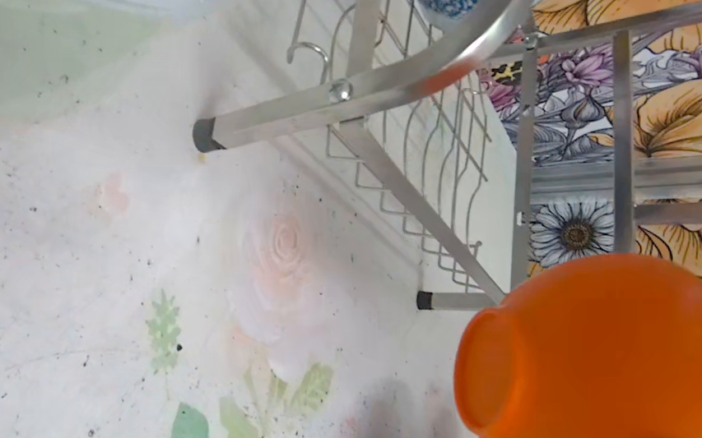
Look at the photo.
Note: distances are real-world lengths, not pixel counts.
The estimated distance from the spot at pixel (657, 243) to the spot at pixel (478, 140) is 33.6 cm.
The estimated distance from the spot at pixel (464, 108) to the spot at pixel (443, 349) is 25.2 cm.
The estimated distance from the spot at pixel (301, 229) to the spot at pixel (465, 379) is 14.2 cm.
From the lens, the spot at pixel (301, 229) is about 35.6 cm away.
The spot at pixel (657, 243) is at a depth of 89.8 cm.
The camera depth at the spot at pixel (478, 140) is 71.8 cm.
Relative to the camera, the spot at pixel (465, 379) sits at a depth of 25.1 cm.
The spot at pixel (701, 103) is at a depth of 78.6 cm.
